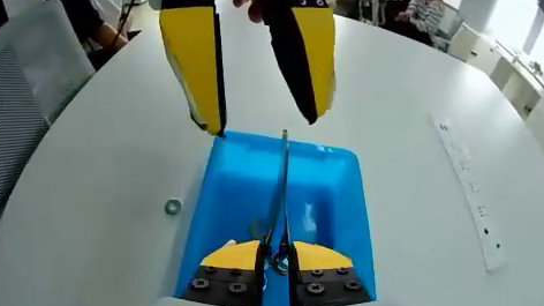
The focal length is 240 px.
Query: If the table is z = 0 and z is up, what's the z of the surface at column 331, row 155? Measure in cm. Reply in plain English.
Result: The surface at column 331, row 155 is 4.7 cm above the table.
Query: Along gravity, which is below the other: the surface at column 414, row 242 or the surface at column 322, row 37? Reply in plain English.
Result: The one that's lower is the surface at column 414, row 242.
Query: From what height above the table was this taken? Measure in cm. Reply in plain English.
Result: The lens's height over the table is 19.8 cm.
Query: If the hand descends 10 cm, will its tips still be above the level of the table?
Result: nope
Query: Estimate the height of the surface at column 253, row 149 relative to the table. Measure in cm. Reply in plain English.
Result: The surface at column 253, row 149 is 4.2 cm above the table.
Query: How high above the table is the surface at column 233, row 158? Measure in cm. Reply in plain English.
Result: Measured up from the table, the surface at column 233, row 158 is at 2.9 cm.
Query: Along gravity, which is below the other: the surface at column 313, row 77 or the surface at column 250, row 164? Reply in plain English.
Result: The one that's lower is the surface at column 250, row 164.
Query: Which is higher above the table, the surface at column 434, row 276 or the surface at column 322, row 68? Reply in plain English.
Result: The one that's higher is the surface at column 322, row 68.
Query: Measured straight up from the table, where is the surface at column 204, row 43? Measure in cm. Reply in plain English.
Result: Relative to the table, the height of the surface at column 204, row 43 is 15.9 cm.
